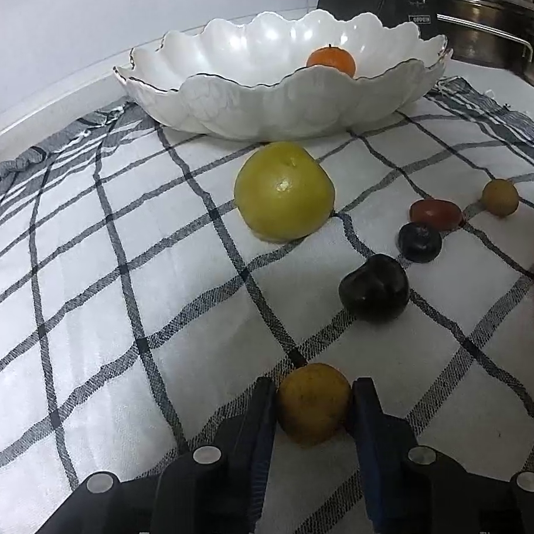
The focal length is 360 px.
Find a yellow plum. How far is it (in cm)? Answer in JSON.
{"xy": [315, 404], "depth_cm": 10.7}
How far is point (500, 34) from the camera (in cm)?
34.5
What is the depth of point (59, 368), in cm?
13.9
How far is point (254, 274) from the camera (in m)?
0.17
